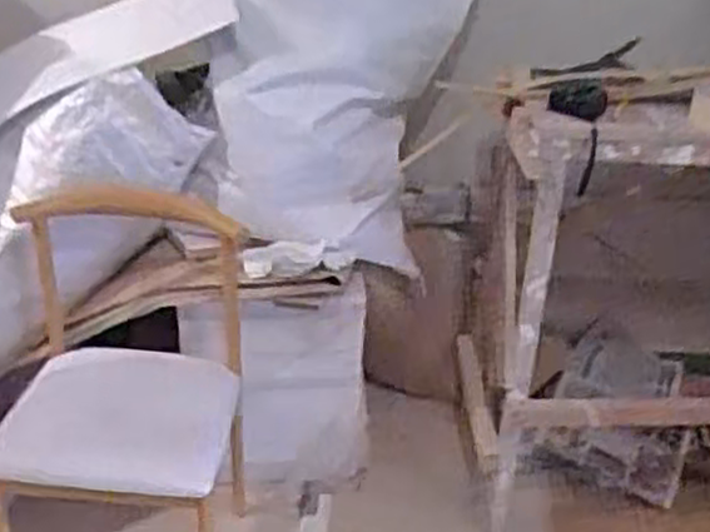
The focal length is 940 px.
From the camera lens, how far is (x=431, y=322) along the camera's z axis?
6.751 ft

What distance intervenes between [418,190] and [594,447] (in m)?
0.680

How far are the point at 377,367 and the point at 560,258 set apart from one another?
49.9 cm

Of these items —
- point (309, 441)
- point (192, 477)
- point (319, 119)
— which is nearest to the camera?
point (192, 477)

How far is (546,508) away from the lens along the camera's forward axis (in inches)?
82.22

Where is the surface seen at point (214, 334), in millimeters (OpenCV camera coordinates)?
(-257, 128, 1765)

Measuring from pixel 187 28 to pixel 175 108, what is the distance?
0.473 ft

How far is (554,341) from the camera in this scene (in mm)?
2247

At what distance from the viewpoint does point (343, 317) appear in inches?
69.43

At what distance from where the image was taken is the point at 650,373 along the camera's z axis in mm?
2348

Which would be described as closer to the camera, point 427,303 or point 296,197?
point 296,197

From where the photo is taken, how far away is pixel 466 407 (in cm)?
215.7

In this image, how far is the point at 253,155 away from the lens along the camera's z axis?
1718 mm

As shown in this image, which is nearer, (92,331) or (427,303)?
(92,331)

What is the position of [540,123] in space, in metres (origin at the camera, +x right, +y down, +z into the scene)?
(0.298, -0.229, 1.509)

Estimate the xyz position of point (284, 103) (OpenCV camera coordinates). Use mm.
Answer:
(-121, -285, 1687)

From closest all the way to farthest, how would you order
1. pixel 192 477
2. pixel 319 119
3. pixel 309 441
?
pixel 192 477
pixel 319 119
pixel 309 441

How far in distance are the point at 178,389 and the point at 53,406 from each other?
0.695 feet

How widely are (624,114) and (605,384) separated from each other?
2.945 ft

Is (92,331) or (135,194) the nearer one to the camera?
(135,194)

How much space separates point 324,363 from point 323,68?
562 millimetres

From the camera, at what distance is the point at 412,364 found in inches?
85.71

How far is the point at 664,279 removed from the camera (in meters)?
2.146
